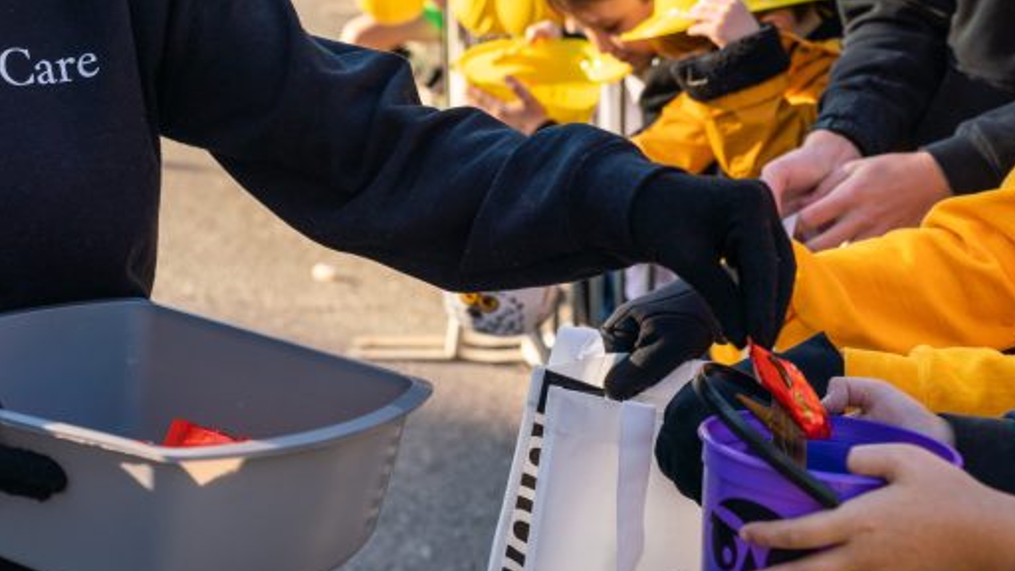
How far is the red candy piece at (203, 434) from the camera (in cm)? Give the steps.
Opposite edges: (163, 438), (244, 438)
True size ≈ 9.4 cm
Size in pixels = 244 - 163 = 81 px
Focal length ≈ 1710 px
Distance from the camera = focal length × true size / size in pixels = 1710 × 9.4 / 81 = 198.4 cm
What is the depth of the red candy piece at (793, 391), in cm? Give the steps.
Opposite edges: (754, 344), (824, 437)
True size ≈ 11.5 cm
Size in pixels = √((824 - 754)² + (437 - 344)²) = 116 px
Distance from the camera = focal length × true size / size in pixels = 1710 × 11.5 / 116 = 169.5 cm
